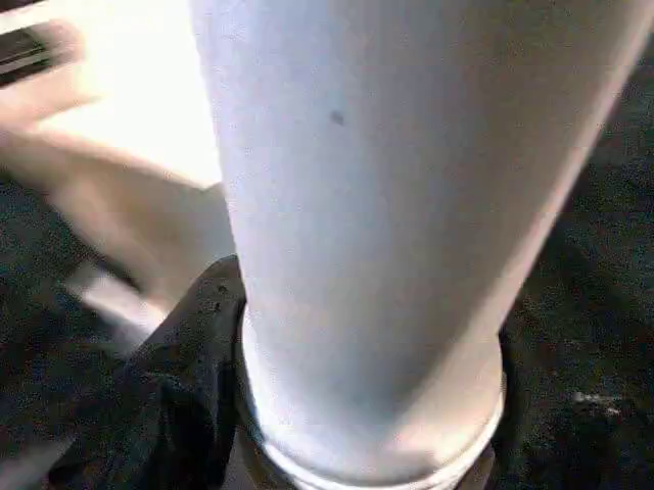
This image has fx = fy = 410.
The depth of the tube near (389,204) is 43 mm.
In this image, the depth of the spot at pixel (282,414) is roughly 74 mm.
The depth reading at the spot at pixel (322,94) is 37 mm.
